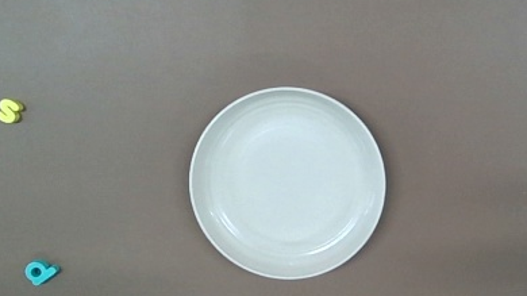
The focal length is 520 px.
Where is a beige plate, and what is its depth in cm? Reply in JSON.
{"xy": [289, 183], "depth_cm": 54.8}
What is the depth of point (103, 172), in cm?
55.4
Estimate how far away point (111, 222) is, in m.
0.564
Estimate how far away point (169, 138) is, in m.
0.546
